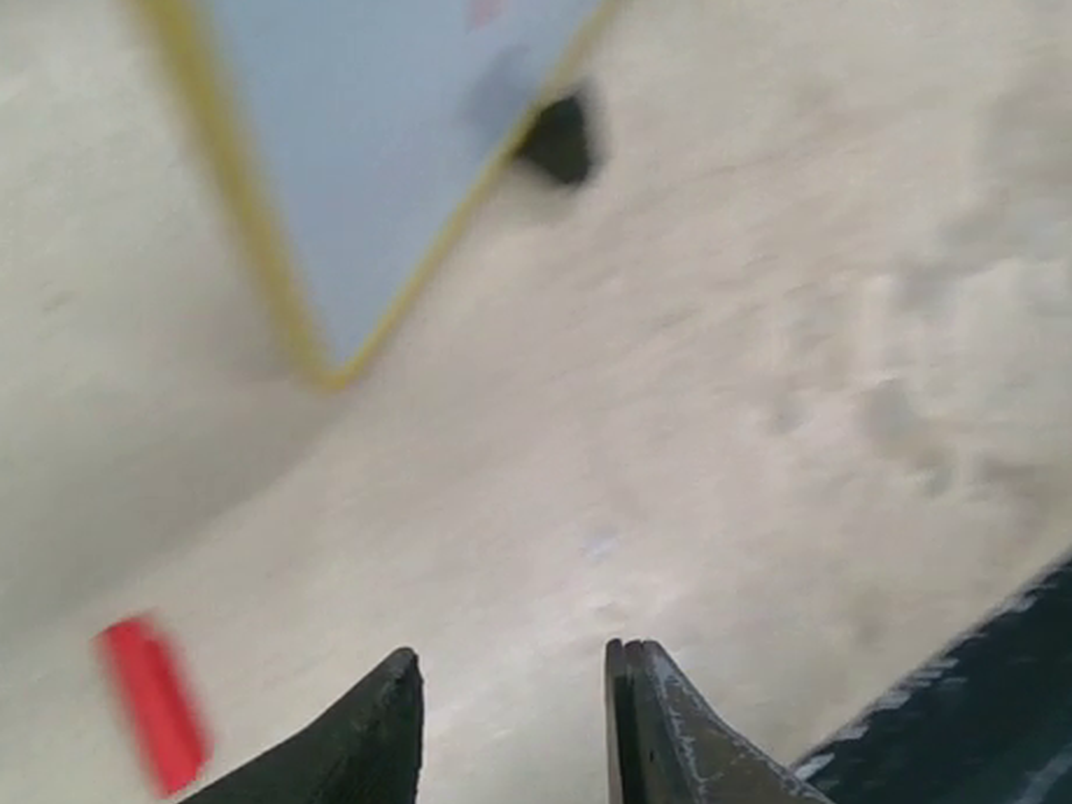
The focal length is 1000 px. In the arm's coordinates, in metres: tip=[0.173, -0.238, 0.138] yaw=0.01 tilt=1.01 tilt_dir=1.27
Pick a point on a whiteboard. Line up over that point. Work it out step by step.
Whiteboard: pixel (374, 45)
Going straight down, the gripper lands at: (341, 623)
Gap right in the picture ≈ -0.022 m, after correcting for the viewing angle (in raw pixels, the point is right of the landing spot)
Gap up in the picture ≈ 0.097 m
Picture right, in the arm's axes = (cos(yaw), sin(yaw)) = (cos(0.01), sin(0.01)) = (1.000, 0.010)
Picture up, in the arm's axes = (-sin(yaw), cos(yaw)) = (-0.010, 1.000)
Move = gap right × picture right + gap up × picture up = -0.022 × (1.000, 0.010) + 0.097 × (-0.010, 1.000) = (-0.023, 0.097) m
Goal = tip + move = (0.173, -0.238) + (-0.023, 0.097) = (0.150, -0.141) m
Distance to move = √((-0.023)² + 0.097²) = 0.100 m
Lined up before moving (within 0.02 m)? 0.100 ≥ 0.02, so no
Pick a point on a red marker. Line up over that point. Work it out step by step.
Red marker: pixel (134, 646)
Going straight down, the gripper lands at: (341, 623)
Gap right in the picture ≈ -0.050 m
Gap up in the picture ≈ -0.004 m
Picture right, in the arm's axes = (cos(yaw), sin(yaw)) = (cos(0.01), sin(0.01)) = (1.000, 0.010)
Picture up, in the arm's axes = (-sin(yaw), cos(yaw)) = (-0.010, 1.000)
Move = gap right × picture right + gap up × picture up = -0.050 × (1.000, 0.010) + (-0.004) × (-0.010, 1.000) = (-0.050, -0.005) m
Goal = tip + move = (0.173, -0.238) + (-0.050, -0.005) = (0.123, -0.243) m
Distance to move = √((-0.050)² + (-0.005)²) = 0.050 m
Lined up before moving (within 0.02 m)? 0.050 ≥ 0.02, so no
